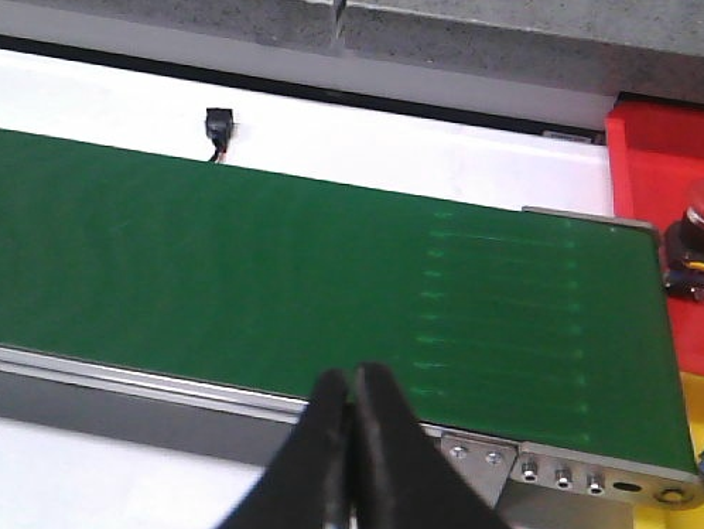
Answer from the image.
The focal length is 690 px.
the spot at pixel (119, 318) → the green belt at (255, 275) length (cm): 7.0
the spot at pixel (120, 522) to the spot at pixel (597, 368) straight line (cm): 24.2
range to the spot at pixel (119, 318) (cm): 34.2
